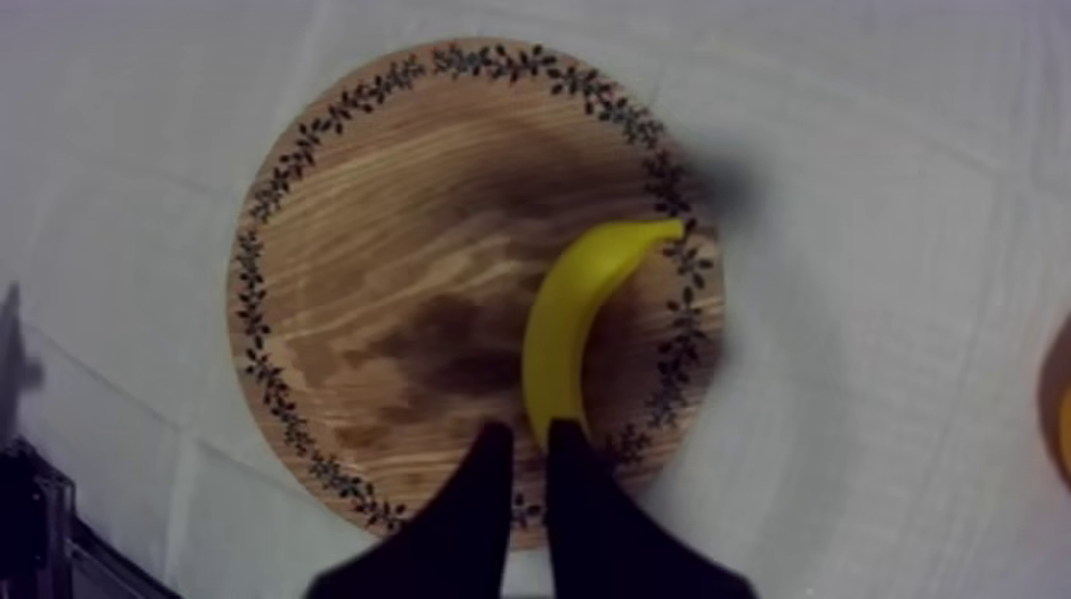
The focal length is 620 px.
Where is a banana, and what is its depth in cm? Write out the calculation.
Location: (596, 263)
Endpoints: (532, 428), (630, 222)
Apparent span = √((630 - 532)² + (428 - 222)²) = 228 px
Actual span ≈ 11.6 cm
Distance = focal length · actual span / apparent span = 620 · 11.6 / 228 = 31.5 cm
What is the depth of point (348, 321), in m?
0.359
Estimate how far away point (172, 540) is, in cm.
37.7
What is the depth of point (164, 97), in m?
0.388
